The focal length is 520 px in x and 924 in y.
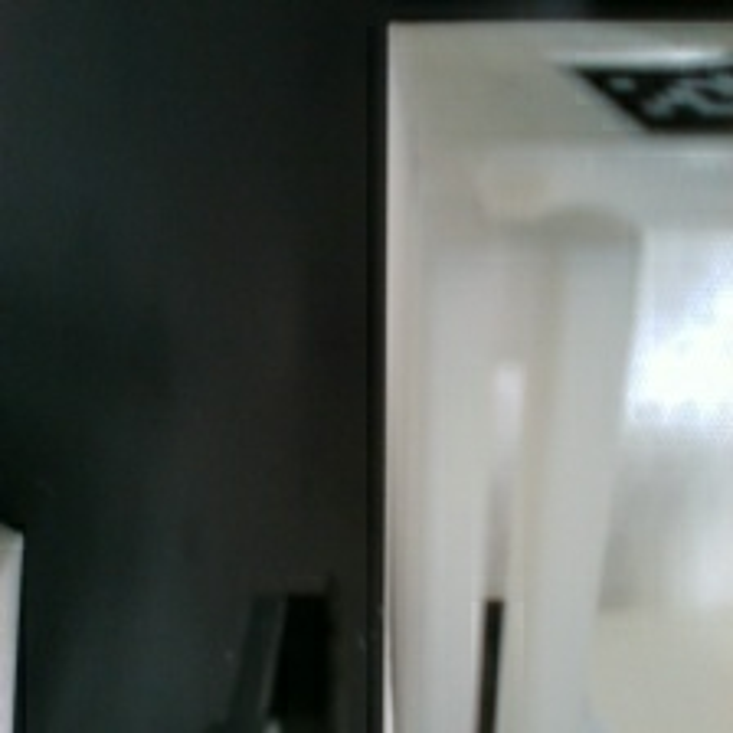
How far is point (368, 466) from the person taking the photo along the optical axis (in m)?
0.106

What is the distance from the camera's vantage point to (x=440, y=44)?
3.60 inches

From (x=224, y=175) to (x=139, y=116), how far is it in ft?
0.045

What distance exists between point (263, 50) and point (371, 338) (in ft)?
0.119

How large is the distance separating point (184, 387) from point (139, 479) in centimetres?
1.5

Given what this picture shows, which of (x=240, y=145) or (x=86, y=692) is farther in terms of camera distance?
(x=86, y=692)

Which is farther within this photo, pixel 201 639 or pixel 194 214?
pixel 201 639

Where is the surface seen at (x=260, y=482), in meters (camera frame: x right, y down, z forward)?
(-0.021, 0.013, 0.098)

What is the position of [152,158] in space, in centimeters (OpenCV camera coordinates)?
(-3.5, -1.8, 8.3)

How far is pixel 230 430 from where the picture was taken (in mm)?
95

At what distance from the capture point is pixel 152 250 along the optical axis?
0.286 feet

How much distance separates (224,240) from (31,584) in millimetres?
60

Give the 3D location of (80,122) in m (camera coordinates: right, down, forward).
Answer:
(-0.046, -0.021, 0.082)

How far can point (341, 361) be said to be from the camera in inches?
3.63

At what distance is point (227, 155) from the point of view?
0.083 metres

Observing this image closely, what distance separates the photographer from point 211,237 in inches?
3.41

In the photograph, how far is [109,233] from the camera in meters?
0.086

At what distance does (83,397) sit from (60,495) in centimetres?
1.4

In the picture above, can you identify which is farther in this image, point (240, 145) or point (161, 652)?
point (161, 652)

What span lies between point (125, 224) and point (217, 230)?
1.5 centimetres

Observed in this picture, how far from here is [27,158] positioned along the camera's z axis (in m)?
0.083
